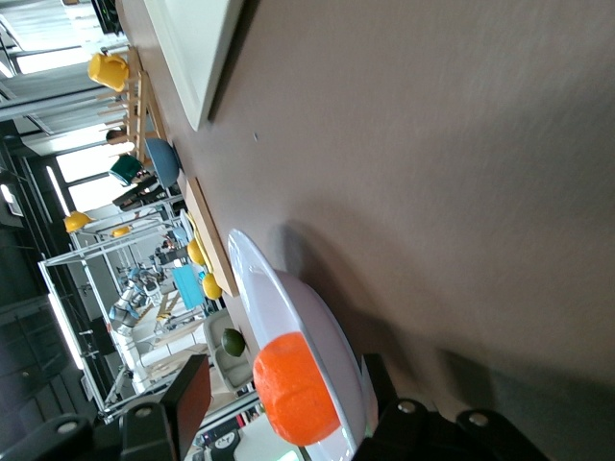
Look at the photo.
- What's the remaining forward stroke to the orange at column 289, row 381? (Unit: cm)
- around 6.1 centimeters
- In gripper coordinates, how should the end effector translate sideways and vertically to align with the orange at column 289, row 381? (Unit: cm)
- 0.1 centimeters to the left, 4.0 centimeters down
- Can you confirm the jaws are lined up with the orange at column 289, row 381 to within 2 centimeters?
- no
